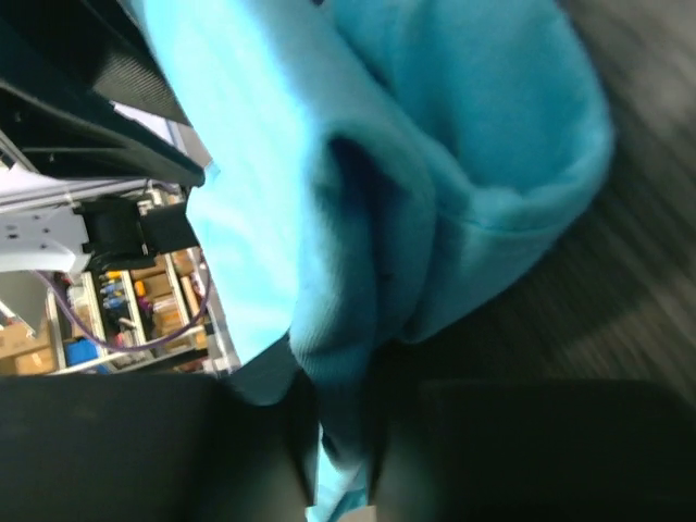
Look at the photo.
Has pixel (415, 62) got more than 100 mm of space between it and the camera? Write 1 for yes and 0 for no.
0
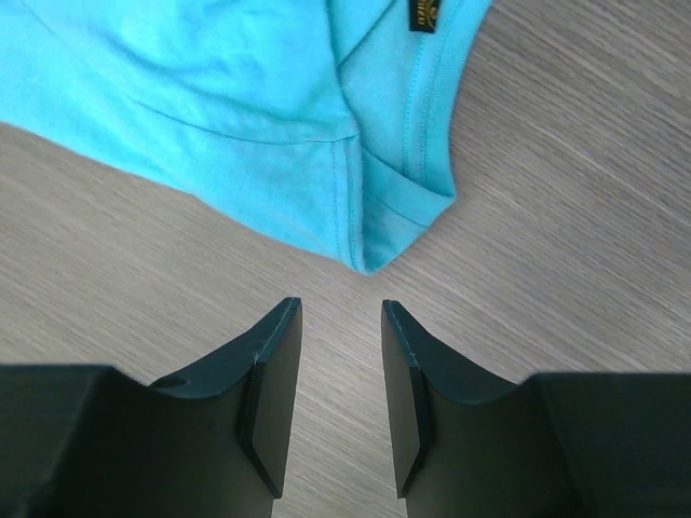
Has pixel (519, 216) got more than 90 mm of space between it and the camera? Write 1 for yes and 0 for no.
1
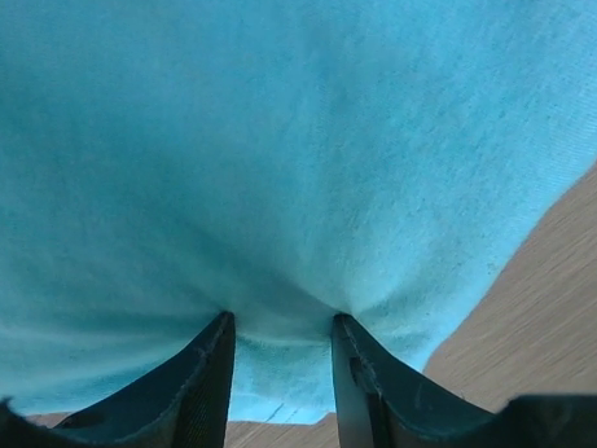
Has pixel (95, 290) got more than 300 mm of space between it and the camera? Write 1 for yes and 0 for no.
0
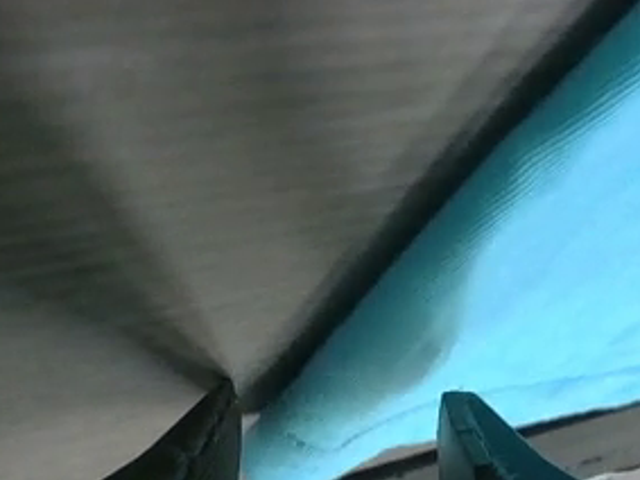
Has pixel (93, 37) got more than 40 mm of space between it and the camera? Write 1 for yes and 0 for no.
1
